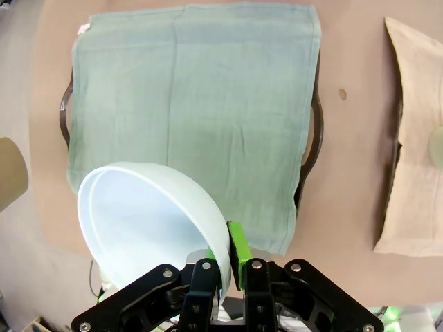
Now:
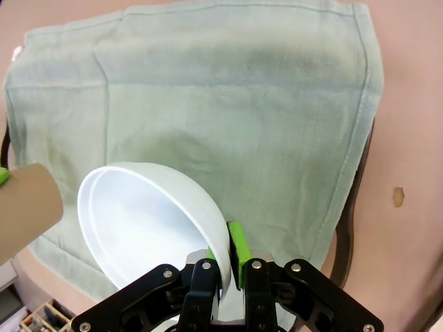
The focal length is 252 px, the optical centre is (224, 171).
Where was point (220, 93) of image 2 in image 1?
[246, 45]
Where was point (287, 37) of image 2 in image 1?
[277, 20]
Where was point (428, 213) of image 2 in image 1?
[362, 101]
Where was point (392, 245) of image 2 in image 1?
[346, 122]
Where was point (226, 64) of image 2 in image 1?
[250, 31]
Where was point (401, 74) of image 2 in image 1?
[332, 34]
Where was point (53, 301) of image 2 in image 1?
[41, 318]
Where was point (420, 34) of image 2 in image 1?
[341, 15]
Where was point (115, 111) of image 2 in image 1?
[180, 59]
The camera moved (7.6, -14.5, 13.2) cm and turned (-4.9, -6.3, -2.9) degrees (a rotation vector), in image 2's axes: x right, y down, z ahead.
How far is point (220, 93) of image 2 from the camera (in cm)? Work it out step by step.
Same point in image 1: (246, 45)
Lens distortion: too large to triangulate
Depth ≈ 16.5 cm
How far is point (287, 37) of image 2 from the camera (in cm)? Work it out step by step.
Same point in image 1: (277, 20)
Lens distortion: too large to triangulate
Depth ≈ 14.4 cm
